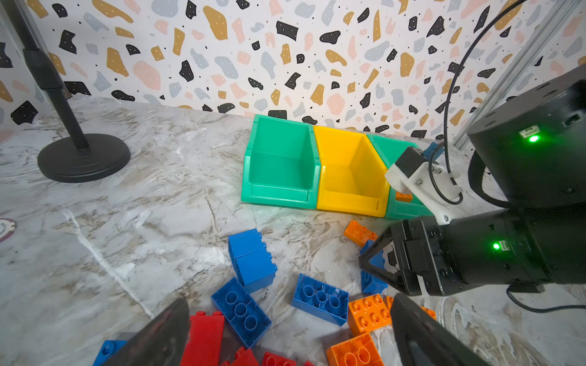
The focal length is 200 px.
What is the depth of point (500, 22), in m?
0.544
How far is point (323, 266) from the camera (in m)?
0.289
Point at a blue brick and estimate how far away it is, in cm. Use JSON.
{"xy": [110, 346], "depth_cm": 17.4}
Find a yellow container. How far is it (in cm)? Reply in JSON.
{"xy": [355, 154], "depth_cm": 46.3}
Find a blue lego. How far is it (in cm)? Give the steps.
Location: (318, 298)
Edges: (295, 289), (347, 310)
Span in the image = sqrt((347 - 295)^2 + (310 - 289)^2) = 56 px
True span: about 6.3 cm
Depth = focal length * true span / span in the image = 200 * 6.3 / 56 = 22.5 cm
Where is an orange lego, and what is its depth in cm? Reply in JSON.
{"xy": [369, 315], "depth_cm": 23.7}
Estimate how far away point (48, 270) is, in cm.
21.8
